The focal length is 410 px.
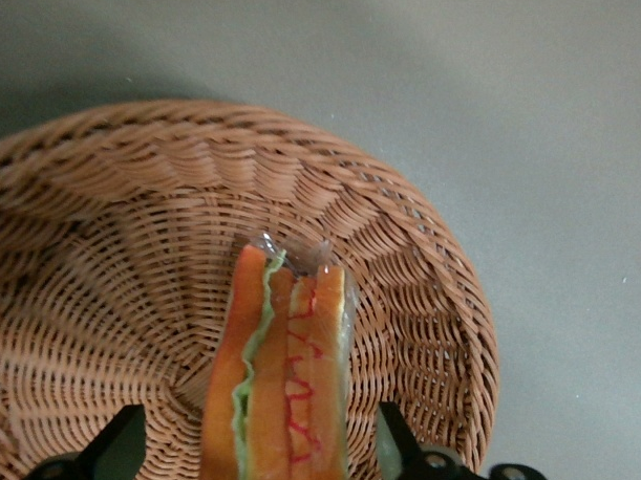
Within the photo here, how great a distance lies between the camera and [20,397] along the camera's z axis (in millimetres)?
200

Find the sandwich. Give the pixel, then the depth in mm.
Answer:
(289, 358), 139 mm

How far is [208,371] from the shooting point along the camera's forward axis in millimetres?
210

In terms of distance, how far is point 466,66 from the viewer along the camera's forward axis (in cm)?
21.8

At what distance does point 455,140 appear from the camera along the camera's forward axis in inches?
8.88

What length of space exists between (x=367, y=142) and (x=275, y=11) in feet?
0.253

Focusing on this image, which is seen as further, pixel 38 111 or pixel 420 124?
pixel 420 124

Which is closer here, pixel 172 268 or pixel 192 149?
pixel 192 149

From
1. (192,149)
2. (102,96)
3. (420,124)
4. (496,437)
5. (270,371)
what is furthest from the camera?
(496,437)

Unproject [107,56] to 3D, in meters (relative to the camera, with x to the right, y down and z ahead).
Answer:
(-0.098, -0.085, 0.187)

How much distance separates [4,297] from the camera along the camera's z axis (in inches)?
7.29

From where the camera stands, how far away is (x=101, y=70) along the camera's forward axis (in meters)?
0.188

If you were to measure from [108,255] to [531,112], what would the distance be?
237mm

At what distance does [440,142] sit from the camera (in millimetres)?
224

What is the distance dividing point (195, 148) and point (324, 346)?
0.095m

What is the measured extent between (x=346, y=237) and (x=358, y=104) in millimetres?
70

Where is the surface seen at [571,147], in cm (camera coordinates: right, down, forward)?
(14.7, -5.4, 23.9)

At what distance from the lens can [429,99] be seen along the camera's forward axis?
0.218 meters
